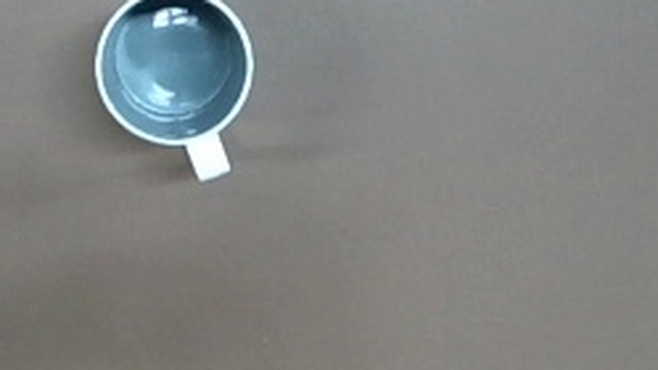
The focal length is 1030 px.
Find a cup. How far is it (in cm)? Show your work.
Pixel: (175, 62)
Edge pixels: (96, 47), (246, 97)
Span in the image = sqrt((246 - 96)^2 + (97 - 47)^2) = 158 px
True span: about 9.1 cm
Distance from the camera = focal length * true span / span in the image = 1030 * 9.1 / 158 = 59.3 cm
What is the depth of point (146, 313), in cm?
64.2
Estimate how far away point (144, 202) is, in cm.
63.5
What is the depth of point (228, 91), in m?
0.59
